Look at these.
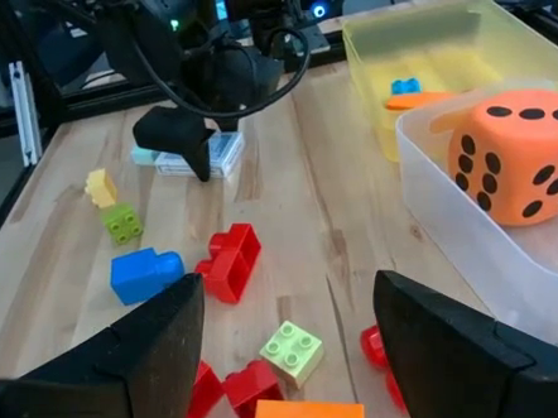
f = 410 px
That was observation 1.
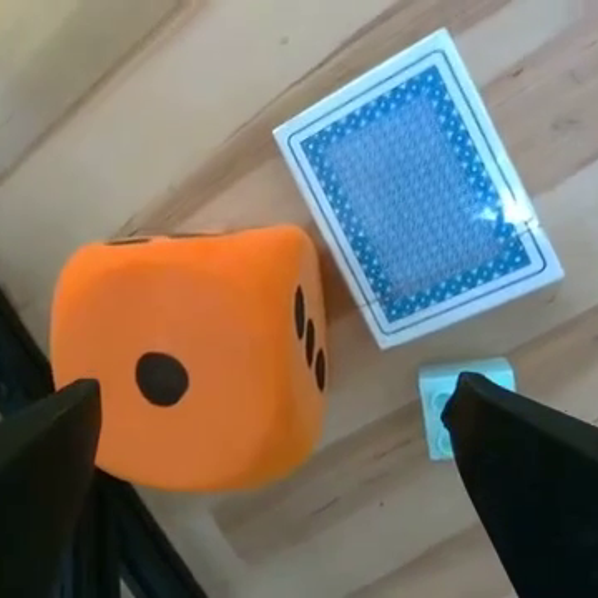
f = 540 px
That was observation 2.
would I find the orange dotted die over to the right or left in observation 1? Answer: Right.
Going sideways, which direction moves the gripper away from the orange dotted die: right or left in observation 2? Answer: Right.
